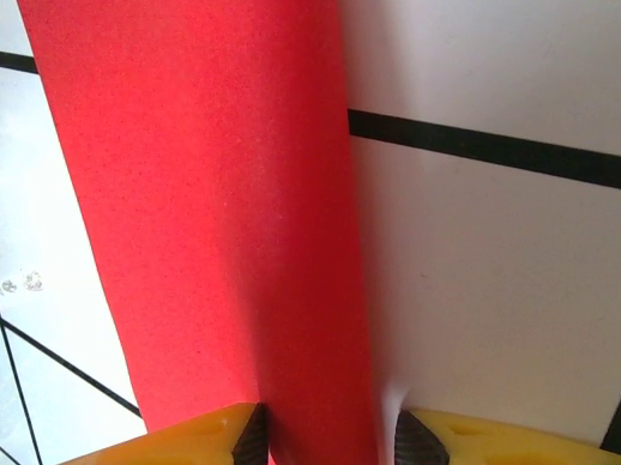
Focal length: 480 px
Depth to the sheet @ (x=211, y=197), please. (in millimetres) Approx. 86 millimetres.
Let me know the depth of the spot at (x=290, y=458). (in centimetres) Approx. 9.5 centimetres.
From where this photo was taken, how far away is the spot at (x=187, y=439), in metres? Approx. 0.074 metres.
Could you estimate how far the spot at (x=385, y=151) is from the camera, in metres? Approx. 0.068 metres.
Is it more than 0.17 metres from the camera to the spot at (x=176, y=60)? No.
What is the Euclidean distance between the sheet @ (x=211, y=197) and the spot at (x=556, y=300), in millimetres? Approx. 58 millimetres.
